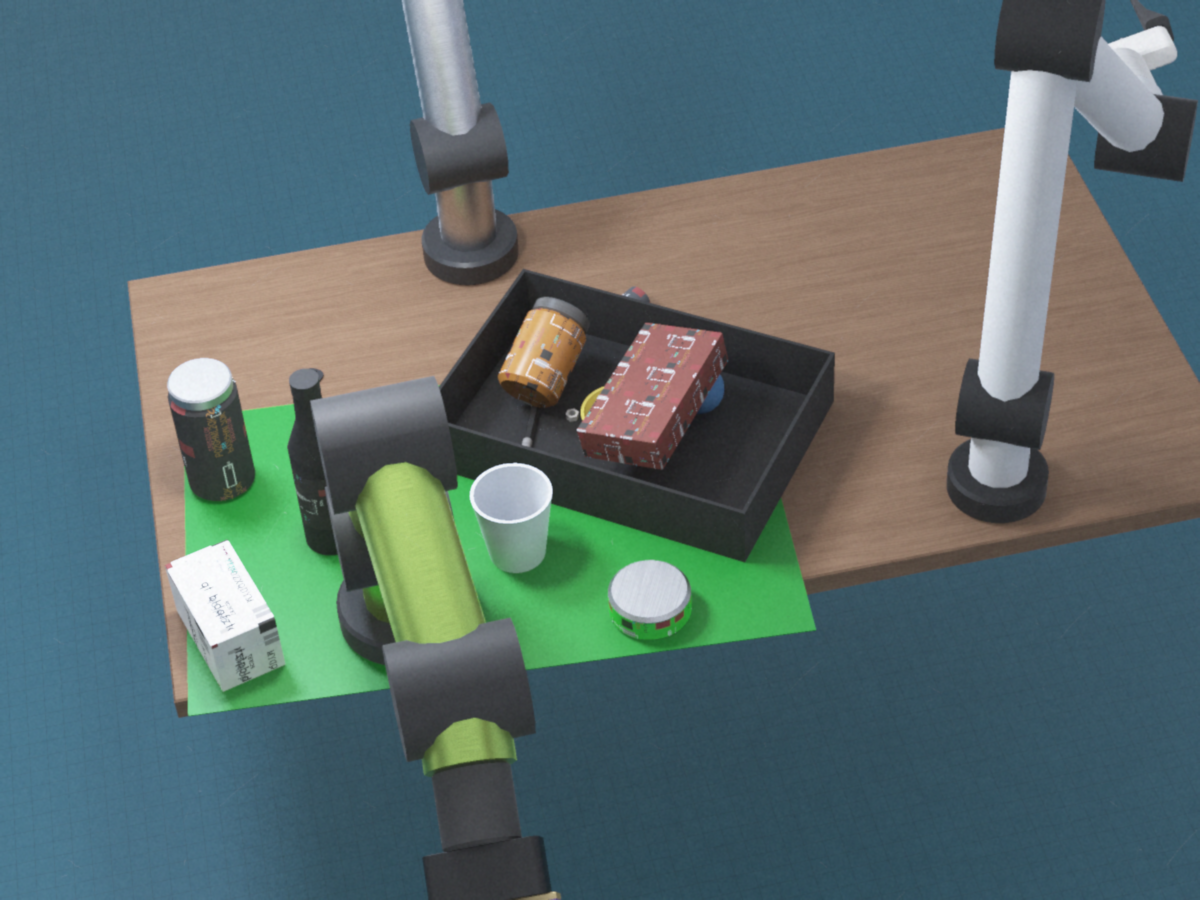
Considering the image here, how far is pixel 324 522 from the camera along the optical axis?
248.3 cm

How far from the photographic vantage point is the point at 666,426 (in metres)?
2.489

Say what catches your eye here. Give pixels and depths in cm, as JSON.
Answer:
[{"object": "box", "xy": [653, 395], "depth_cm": 252.7}]

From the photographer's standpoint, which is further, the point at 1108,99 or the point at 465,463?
the point at 465,463

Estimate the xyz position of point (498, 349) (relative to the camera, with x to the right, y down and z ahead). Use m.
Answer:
(-0.116, -0.114, 2.703)

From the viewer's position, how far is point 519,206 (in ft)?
12.831

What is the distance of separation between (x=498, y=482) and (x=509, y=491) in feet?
0.060

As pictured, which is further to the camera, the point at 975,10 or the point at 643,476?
the point at 975,10

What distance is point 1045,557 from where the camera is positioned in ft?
10.872

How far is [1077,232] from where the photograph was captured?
9.282ft

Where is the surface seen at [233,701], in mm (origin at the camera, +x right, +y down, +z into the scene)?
(-368, 253, 2387)

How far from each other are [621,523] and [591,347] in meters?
0.279

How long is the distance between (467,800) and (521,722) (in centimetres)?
8.3

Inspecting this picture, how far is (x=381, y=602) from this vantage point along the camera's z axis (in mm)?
2383

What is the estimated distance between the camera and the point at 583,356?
8.902ft

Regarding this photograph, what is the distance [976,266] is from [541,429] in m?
0.567

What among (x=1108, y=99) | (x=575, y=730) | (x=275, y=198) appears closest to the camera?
(x=1108, y=99)

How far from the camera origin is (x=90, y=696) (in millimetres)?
3223
